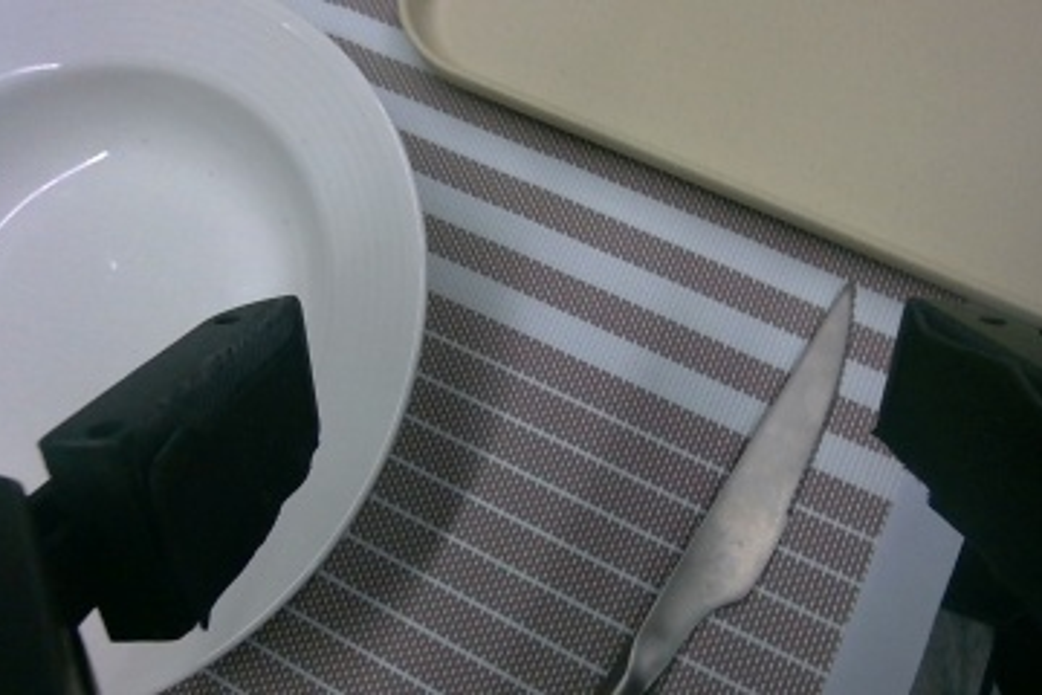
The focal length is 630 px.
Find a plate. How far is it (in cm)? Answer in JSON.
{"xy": [160, 262], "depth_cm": 19.7}
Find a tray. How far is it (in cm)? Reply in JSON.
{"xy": [837, 131], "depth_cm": 19.8}
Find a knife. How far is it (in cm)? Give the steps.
Position in the image: (751, 508)
Endpoints: (719, 485), (786, 524)
Size in pixels = √((786 − 719)² + (524 − 485)²) = 78 px
Real size ≈ 2.1 cm
Distance = focal length × real size ÷ size in pixels = 630 × 2.1 ÷ 78 = 17.0 cm
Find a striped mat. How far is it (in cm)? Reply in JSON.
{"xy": [551, 421], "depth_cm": 18.6}
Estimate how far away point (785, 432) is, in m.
0.181
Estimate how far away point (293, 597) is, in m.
0.179
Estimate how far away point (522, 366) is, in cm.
19.0
